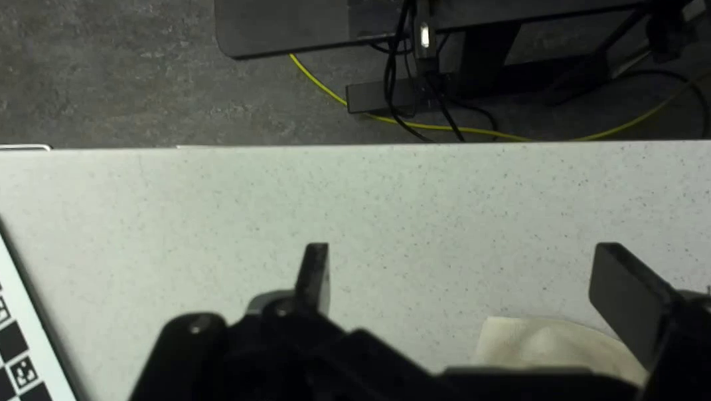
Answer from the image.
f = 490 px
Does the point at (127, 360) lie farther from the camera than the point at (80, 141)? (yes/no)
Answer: no
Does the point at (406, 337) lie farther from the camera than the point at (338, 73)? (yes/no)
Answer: no
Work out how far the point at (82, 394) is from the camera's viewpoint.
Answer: 447 mm
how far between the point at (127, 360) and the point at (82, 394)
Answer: 55 mm
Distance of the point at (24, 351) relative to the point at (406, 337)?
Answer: 343 mm
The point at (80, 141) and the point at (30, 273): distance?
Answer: 1168 mm
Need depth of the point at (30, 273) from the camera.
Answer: 456 mm
